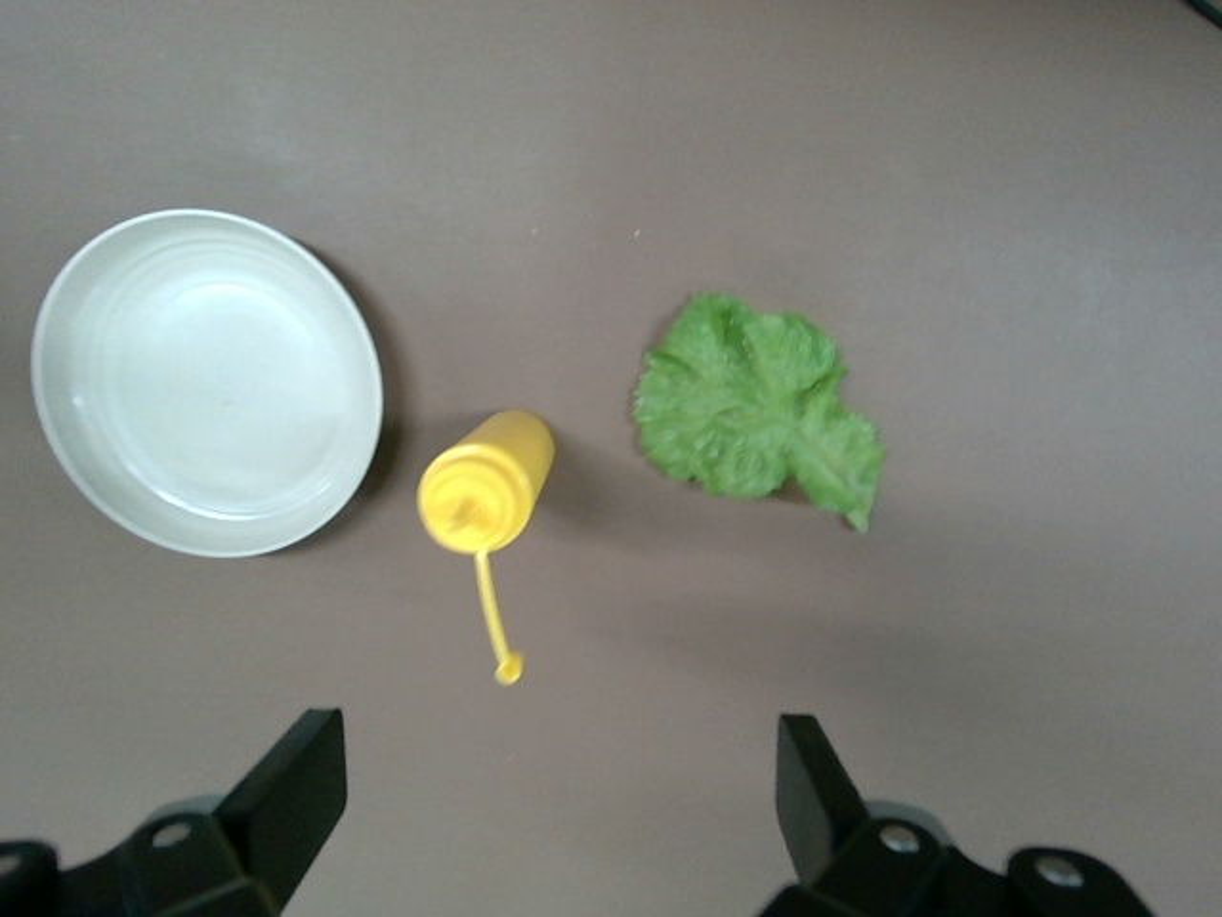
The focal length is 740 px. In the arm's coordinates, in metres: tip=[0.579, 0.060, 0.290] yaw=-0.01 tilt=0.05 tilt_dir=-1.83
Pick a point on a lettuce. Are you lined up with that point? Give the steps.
Lettuce: pixel (758, 407)
Where the gripper would land: (599, 480)
Offset right in the image ≈ 0.094 m
Offset up in the image ≈ 0.045 m
Image right, in the arm's axes = (cos(yaw), sin(yaw)) = (cos(-0.01), sin(-0.01)) = (1.000, -0.010)
Image up, in the arm's axes = (-sin(yaw), cos(yaw)) = (0.010, 1.000)
Move = offset right × image right + offset up × image up = 0.094 × (1.000, -0.010) + 0.045 × (0.010, 1.000) = (0.094, 0.044) m
Goal = tip + move = (0.579, 0.060) + (0.094, 0.044) = (0.673, 0.104) m
Length of the move = √(0.094² + 0.044²) = 0.104 m
Lined up (within 0.02 m)? 0.104 ≥ 0.02, so no
